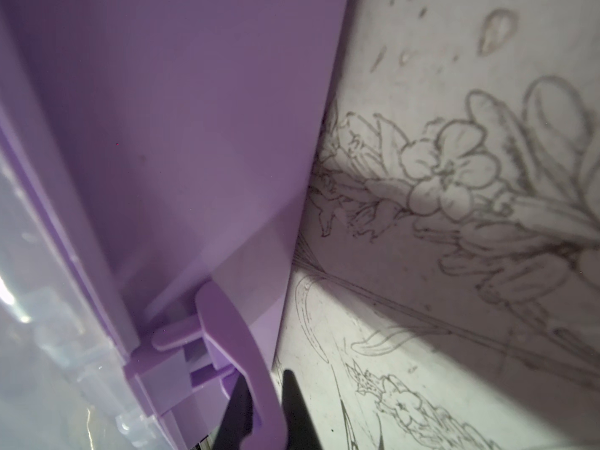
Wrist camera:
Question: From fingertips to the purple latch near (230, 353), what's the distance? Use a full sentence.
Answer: From the fingertips, the distance to the purple latch near (230, 353) comes to 0.022 meters.

